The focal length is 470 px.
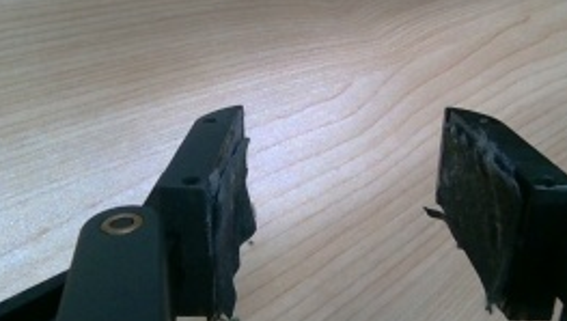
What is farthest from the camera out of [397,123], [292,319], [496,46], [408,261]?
[496,46]

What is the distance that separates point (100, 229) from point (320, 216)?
0.350 ft

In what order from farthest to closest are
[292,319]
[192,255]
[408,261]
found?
[408,261]
[292,319]
[192,255]

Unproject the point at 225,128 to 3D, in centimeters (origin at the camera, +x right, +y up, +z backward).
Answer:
(-1.2, 0.7, -9.5)

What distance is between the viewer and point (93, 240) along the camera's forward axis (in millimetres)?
68

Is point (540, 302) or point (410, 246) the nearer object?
point (540, 302)

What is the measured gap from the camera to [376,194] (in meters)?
0.182

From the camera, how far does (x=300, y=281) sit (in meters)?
0.157

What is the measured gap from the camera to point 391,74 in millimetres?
211

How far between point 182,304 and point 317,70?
134 mm

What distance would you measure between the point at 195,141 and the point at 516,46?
23.6 cm

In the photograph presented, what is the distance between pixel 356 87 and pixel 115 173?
10.5 centimetres

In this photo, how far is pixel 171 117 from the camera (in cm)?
16.0

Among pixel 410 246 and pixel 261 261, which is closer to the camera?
pixel 261 261

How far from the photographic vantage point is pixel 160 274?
2.43 inches

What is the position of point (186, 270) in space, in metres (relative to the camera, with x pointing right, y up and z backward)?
(-0.016, -0.018, -0.078)

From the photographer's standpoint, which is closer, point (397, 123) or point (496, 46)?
point (397, 123)

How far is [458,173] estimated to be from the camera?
0.097 m

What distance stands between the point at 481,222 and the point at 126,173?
0.106 m

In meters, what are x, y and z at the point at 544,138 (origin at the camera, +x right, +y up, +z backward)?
(0.135, 0.011, -0.237)

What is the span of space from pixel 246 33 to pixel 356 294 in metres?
0.108

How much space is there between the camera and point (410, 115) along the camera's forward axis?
0.676ft

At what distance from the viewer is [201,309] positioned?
0.080 meters
